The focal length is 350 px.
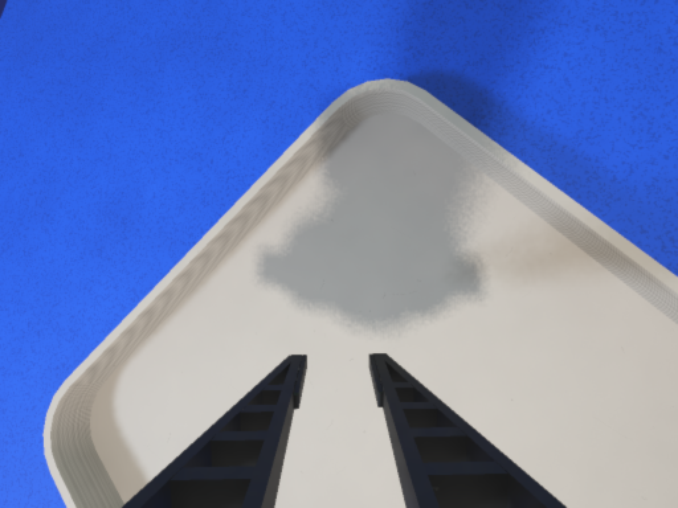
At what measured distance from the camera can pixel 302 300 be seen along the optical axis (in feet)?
0.65

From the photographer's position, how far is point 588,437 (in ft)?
0.50

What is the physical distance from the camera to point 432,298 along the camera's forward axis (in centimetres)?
17.9

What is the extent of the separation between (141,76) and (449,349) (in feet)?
0.94

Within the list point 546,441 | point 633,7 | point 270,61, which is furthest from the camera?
point 270,61

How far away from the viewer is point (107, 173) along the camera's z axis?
0.25 m

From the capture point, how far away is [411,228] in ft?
0.62

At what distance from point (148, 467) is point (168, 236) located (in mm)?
139

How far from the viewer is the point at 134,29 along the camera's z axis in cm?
27.3

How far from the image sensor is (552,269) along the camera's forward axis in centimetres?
16.8

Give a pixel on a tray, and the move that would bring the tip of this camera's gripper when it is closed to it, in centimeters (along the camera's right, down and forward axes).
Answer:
(407, 283), offset (3.6, -2.2, 5.9)

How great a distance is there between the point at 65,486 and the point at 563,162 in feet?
1.02

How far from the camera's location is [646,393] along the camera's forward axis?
150 mm

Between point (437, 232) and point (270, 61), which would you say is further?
point (270, 61)

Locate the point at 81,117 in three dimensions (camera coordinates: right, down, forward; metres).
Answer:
(-0.200, -0.106, 0.271)

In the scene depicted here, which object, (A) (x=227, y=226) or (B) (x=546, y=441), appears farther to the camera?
(A) (x=227, y=226)

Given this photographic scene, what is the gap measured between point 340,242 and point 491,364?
98 millimetres

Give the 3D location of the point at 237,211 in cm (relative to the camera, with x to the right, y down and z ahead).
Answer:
(-5.5, -2.3, 19.0)
